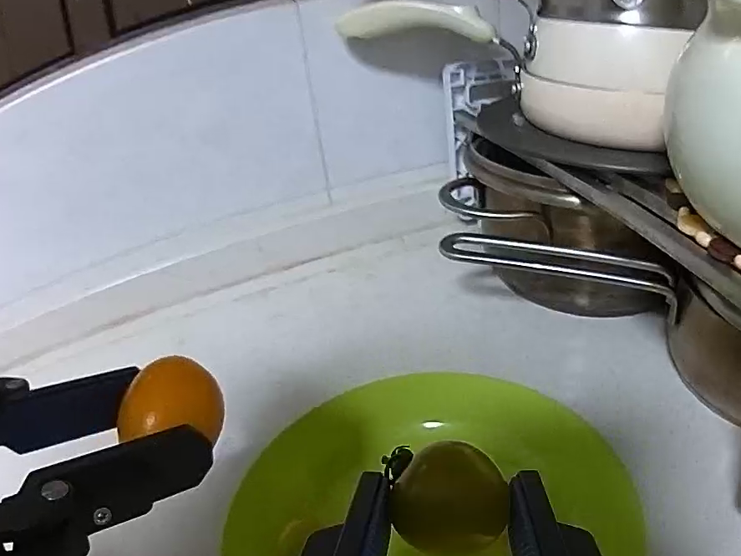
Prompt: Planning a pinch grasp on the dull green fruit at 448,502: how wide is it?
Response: About 1 inch across.

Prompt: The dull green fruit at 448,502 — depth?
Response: About 4 inches.

